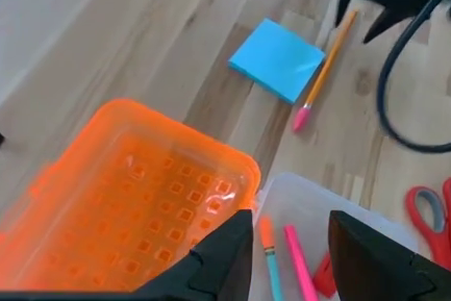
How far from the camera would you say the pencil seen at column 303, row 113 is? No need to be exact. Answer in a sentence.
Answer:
Judging by eye, the pencil seen at column 303, row 113 is 329 mm from the camera.
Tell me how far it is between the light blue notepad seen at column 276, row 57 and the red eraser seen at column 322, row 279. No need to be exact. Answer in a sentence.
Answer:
The vector from the light blue notepad seen at column 276, row 57 to the red eraser seen at column 322, row 279 has a length of 221 mm.
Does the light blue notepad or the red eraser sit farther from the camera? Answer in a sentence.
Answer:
For the light blue notepad versus the red eraser, the deeper object is the light blue notepad.
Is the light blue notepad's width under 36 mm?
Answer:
No
